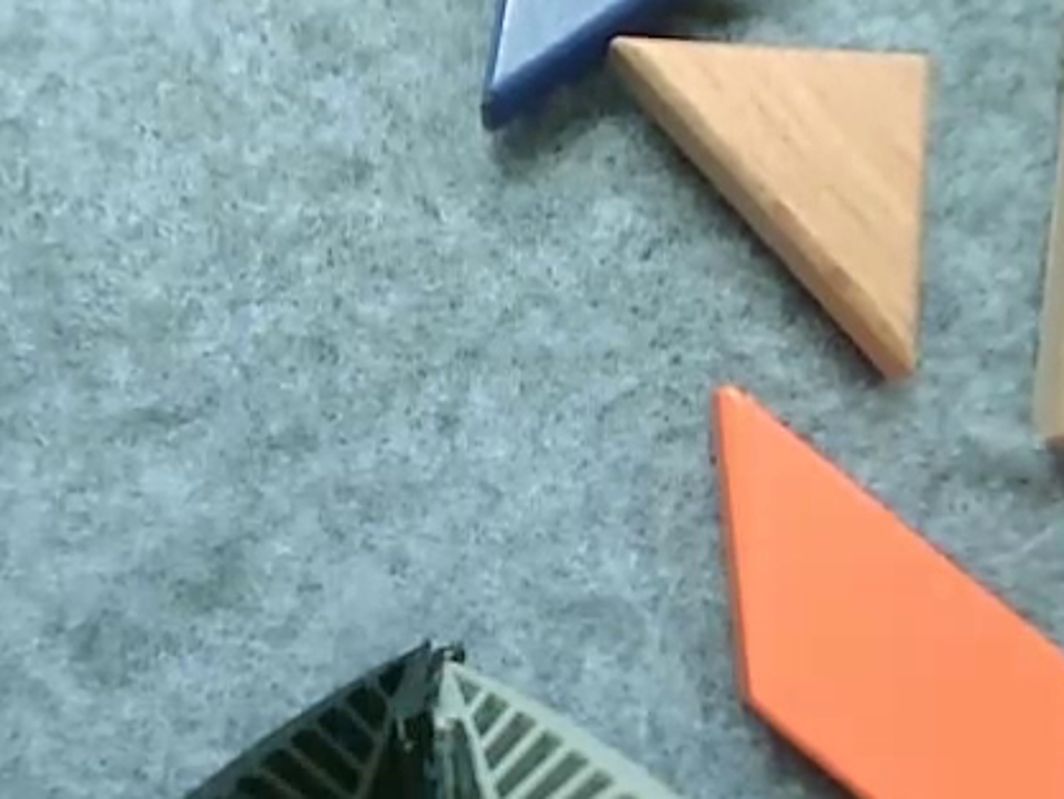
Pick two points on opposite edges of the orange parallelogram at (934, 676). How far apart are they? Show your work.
True span: about 2.5 cm
Edges: (846, 783), (997, 600)
Span in the image = sqrt((997 - 846)^2 + (783 - 600)^2) = 237 px
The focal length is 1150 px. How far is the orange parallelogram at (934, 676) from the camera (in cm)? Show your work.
Depth = focal length * true span / span in the image = 1150 * 2.5 / 237 = 12.1 cm
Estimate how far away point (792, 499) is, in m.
0.122
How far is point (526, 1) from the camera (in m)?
0.125
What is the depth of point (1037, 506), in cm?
13.0
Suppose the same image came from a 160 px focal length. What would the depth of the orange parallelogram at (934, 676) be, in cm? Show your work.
Depth = focal length * true span / span in the image = 160 * 2.5 / 237 = 1.7 cm
